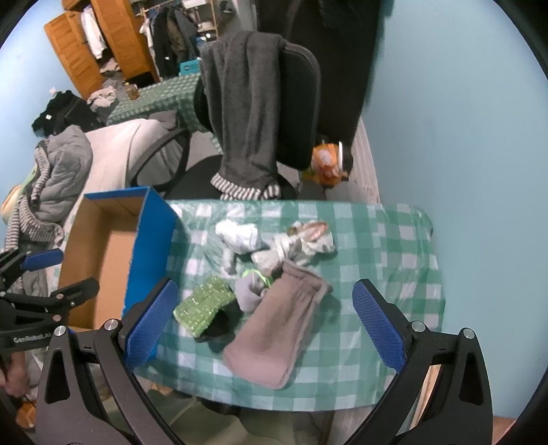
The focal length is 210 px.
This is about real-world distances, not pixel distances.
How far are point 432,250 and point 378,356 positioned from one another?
231 millimetres

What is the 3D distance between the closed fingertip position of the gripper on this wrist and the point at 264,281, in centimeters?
21.1

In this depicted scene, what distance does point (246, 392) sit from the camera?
0.877 feet

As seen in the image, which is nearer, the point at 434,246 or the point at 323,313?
the point at 323,313

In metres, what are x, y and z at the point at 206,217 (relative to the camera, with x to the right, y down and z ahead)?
(-0.119, -0.008, 0.415)

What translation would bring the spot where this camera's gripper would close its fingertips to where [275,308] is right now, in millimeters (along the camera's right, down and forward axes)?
(13, 85, 148)

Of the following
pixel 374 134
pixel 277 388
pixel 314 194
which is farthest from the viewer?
pixel 374 134

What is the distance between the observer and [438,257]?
0.326 m

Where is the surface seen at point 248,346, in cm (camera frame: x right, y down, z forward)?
(-2.4, 18.1, 26.8)

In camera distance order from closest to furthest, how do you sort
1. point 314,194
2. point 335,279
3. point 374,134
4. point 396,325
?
point 396,325
point 335,279
point 314,194
point 374,134

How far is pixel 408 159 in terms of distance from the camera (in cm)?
47.1

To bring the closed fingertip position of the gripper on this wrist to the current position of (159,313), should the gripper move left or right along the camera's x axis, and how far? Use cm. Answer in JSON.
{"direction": "left", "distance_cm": 5.2}

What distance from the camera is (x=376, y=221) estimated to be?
373mm

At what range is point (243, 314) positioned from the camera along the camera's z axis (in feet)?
1.081

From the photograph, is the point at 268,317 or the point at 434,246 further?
the point at 434,246

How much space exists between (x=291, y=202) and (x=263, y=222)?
0.068 meters

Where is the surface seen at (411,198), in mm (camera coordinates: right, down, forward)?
(390, -62, 462)

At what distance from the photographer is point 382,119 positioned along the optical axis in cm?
64.2

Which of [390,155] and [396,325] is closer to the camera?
[396,325]

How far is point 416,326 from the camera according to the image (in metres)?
0.061

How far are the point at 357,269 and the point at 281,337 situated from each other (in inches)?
6.85

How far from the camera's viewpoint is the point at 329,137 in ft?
3.555

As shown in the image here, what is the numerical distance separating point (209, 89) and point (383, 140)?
630mm

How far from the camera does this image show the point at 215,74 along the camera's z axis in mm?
507

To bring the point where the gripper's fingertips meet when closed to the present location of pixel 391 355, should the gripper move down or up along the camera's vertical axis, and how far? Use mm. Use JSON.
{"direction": "down", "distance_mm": 17}

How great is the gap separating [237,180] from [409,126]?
0.575 metres

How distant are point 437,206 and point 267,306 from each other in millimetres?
402
